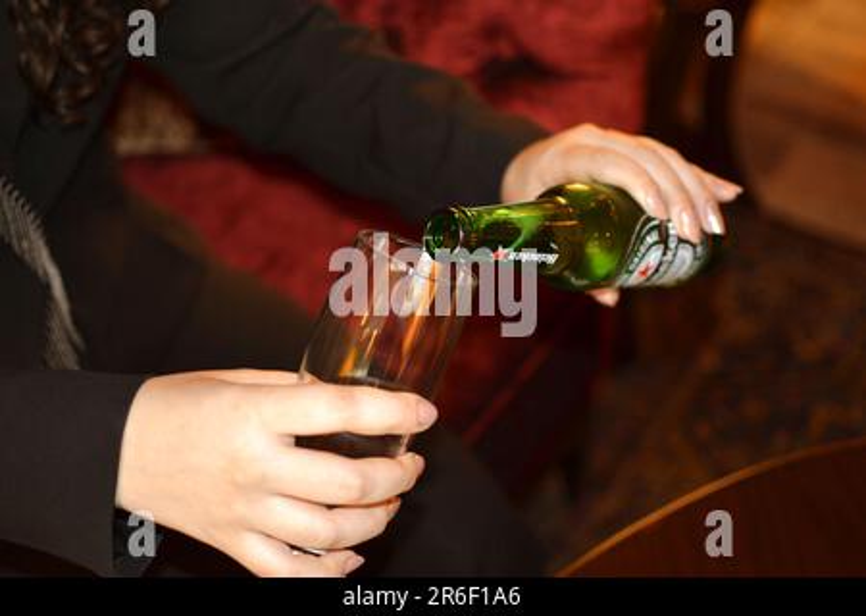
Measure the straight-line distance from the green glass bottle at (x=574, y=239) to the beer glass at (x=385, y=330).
186 mm.

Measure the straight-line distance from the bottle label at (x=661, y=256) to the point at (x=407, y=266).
197 mm.

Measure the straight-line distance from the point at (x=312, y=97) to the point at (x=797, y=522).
460 mm.

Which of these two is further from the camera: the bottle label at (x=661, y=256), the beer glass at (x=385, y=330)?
The bottle label.

